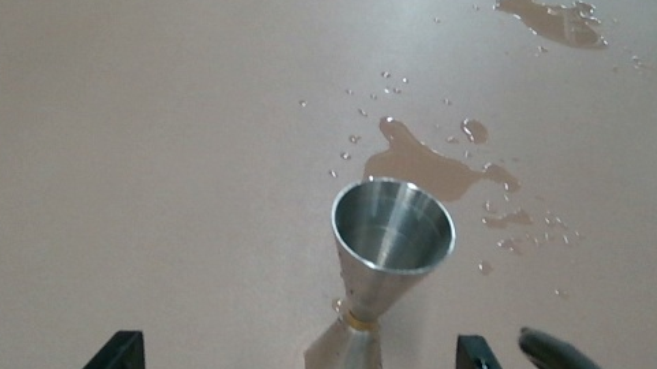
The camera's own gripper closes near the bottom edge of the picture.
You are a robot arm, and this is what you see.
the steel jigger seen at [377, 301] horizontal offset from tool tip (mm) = right 28
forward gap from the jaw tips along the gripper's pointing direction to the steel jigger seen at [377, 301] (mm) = 47
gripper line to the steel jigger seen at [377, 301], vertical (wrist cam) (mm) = up 3
